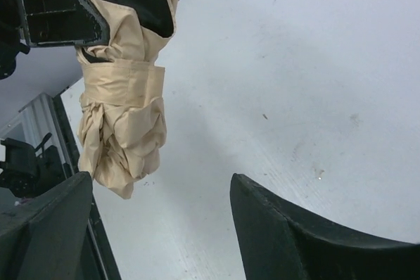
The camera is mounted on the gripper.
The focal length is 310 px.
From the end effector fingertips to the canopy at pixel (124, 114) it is 77 millimeters.
